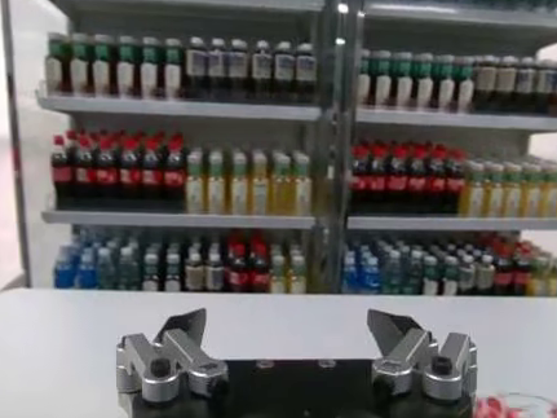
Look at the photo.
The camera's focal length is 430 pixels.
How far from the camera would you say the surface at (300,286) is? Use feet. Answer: That's 4.9 feet.
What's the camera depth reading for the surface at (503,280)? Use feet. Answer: I'd say 5.1 feet.
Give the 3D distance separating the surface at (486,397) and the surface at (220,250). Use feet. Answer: About 3.9 feet, straight-line.
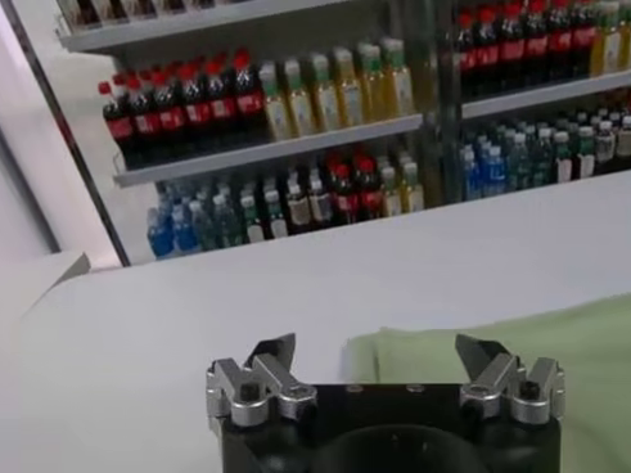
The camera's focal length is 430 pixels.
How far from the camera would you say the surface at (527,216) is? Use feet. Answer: That's 1.3 feet.
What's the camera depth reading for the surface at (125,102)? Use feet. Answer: I'd say 3.9 feet.
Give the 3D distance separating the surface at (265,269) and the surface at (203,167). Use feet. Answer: About 2.8 feet, straight-line.
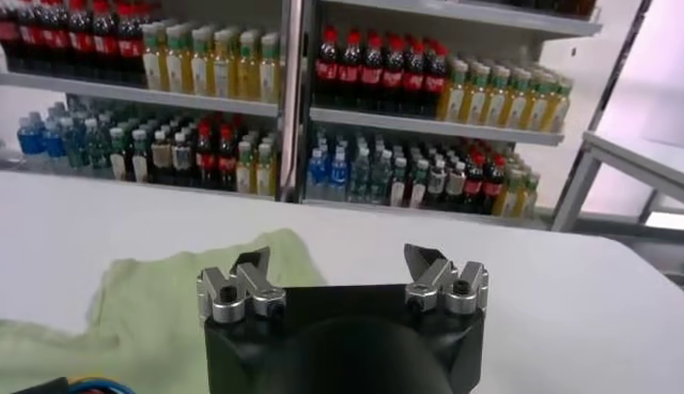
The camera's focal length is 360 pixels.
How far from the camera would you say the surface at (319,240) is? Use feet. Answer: That's 1.2 feet.
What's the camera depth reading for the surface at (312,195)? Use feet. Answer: I'd say 4.2 feet.
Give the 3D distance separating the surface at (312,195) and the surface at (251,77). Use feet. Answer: About 1.4 feet, straight-line.
